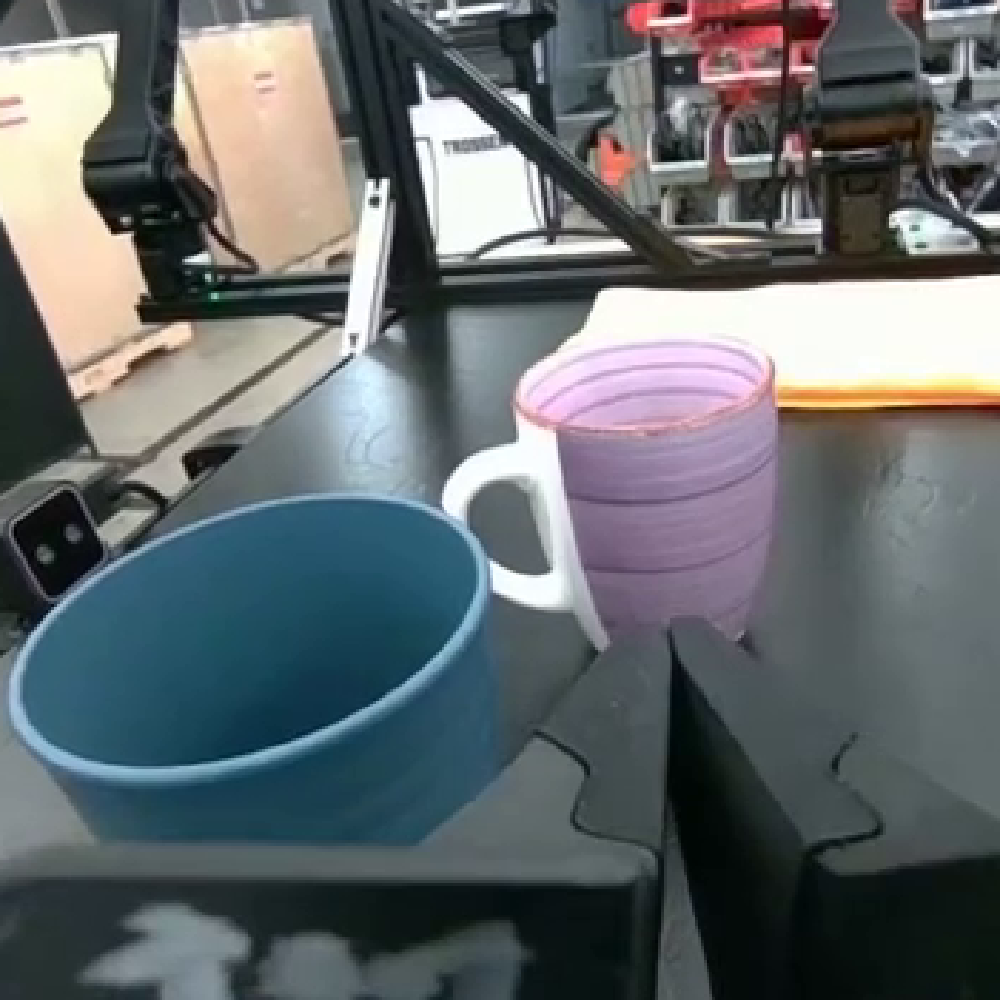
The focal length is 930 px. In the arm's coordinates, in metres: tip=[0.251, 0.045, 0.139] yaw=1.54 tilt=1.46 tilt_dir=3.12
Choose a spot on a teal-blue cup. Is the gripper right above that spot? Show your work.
Teal-blue cup: pixel (269, 693)
Spot straight below the gripper: below the image
Gap right in the image ≈ -0.088 m
Gap up in the image ≈ 0.079 m
Image right, in the arm's axes = (cos(yaw), sin(yaw)) = (cos(1.54), sin(1.54)) = (0.031, 1.000)
Image up, in the arm's axes = (-sin(yaw), cos(yaw)) = (-1.000, 0.031)
Move = gap right × image right + gap up × image up = -0.088 × (0.031, 1.000) + 0.079 × (-1.000, 0.031) = (-0.082, -0.086) m
New position = tip + move = (0.251, 0.045) + (-0.082, -0.086) = (0.169, -0.041) m
Distance to move = √((-0.082)² + (-0.086)²) = 0.119 m
Lined up (within 0.02 m)? 0.119 ≥ 0.02, so no
